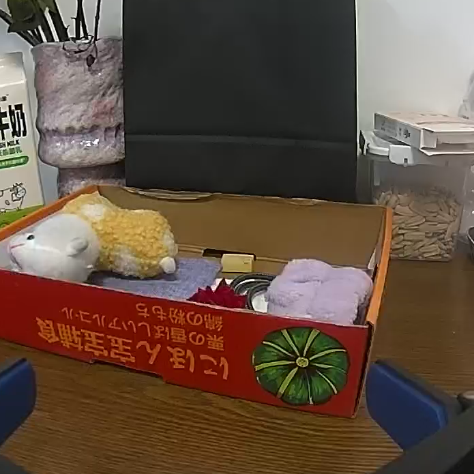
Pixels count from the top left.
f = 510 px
Operator: Tell me how wide the lilac plush @ <316, 291> is.
a. 2.3 in
b. 4.8 in
Robot: a.
Operator: Depth estimate for the lilac plush @ <316, 291>, please.
a. 11.7 in
b. 24.0 in
c. 5.7 in
Robot: a.
